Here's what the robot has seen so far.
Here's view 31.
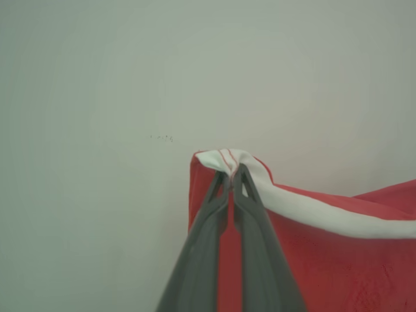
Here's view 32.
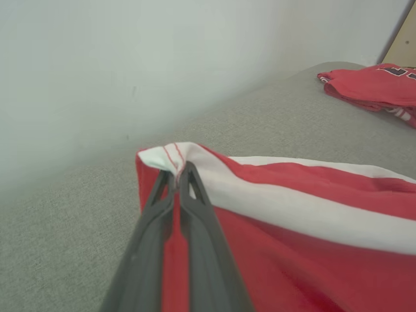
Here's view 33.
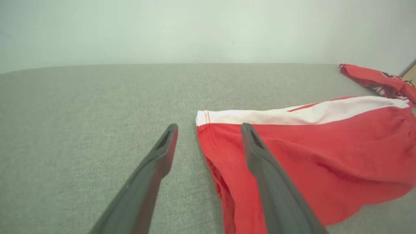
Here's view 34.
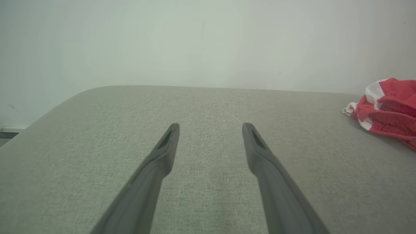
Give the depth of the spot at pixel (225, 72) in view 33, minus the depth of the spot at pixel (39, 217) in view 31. 13.0cm
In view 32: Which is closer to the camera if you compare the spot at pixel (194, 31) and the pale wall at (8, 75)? the pale wall at (8, 75)
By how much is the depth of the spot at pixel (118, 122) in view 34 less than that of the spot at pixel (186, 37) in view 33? 19.7cm
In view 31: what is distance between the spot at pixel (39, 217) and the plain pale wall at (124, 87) 14.7cm
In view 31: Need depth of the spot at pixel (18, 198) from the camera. 19.8cm
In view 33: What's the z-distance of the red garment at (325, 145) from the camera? 20.3cm
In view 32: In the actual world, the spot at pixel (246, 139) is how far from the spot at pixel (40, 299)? 28.7cm
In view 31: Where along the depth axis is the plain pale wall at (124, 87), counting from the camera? 20.0cm
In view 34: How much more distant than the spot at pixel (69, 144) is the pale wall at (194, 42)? 27.1cm
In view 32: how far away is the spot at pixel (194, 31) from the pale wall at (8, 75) 31.6cm
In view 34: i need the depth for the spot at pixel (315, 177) 18.3cm
